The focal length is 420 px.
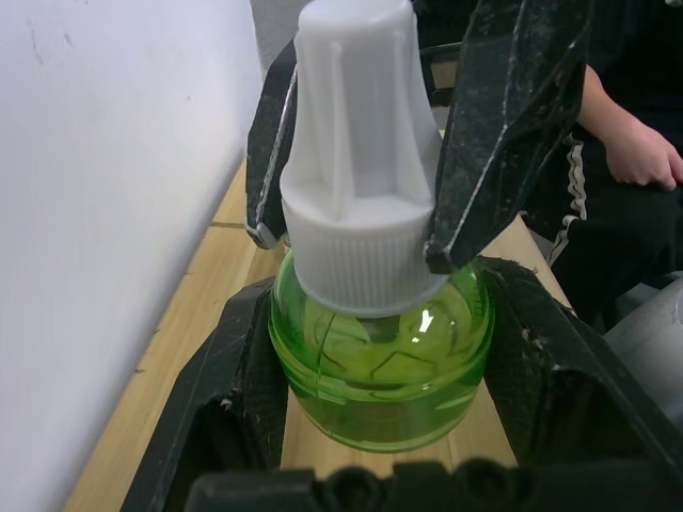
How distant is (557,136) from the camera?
0.228ft

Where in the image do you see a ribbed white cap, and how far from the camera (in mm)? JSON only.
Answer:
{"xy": [359, 160], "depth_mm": 58}

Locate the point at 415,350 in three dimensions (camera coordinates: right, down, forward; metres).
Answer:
(0.011, 0.015, 0.068)

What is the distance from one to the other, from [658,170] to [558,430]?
80.4 cm

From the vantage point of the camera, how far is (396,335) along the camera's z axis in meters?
0.067

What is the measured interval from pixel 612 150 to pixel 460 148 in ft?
2.676

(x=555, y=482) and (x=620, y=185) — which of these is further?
(x=620, y=185)

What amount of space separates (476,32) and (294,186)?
0.037 meters

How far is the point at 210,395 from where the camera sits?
61mm

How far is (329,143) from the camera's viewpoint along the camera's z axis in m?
0.058

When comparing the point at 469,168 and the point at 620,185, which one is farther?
the point at 620,185

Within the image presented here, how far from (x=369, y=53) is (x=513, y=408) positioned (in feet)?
0.196

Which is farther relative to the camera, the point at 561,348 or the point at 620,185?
the point at 620,185

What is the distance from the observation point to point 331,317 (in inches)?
2.70

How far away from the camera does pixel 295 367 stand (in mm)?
73

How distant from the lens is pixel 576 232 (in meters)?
0.792

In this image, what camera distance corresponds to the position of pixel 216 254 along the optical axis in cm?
37.3

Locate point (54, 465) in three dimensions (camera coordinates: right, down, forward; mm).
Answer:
(-175, 126, 252)

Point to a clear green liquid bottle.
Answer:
[378, 373]
